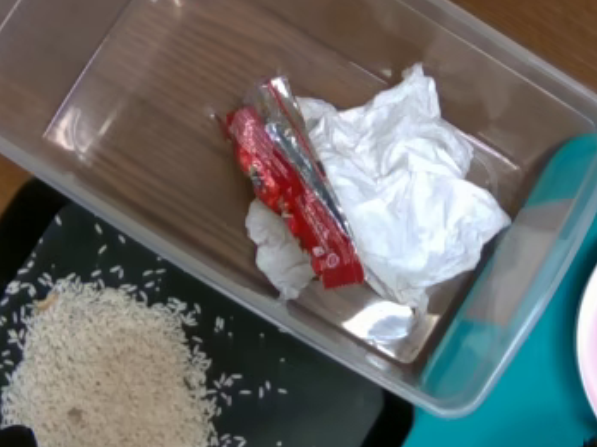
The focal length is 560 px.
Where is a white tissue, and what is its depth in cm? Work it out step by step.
Pixel: (424, 218)
Edge pixels: (376, 95), (449, 279)
Apparent span = sqrt((449 - 376)**2 + (279 - 95)**2) = 198 px
Physical span ~ 12.2 cm
Depth = focal length * physical span / apparent span = 560 * 12.2 / 198 = 34.5 cm
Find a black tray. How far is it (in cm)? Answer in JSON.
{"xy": [337, 422], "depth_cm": 36.5}
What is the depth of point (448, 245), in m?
0.348
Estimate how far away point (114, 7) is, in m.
0.363
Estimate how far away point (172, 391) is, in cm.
35.8
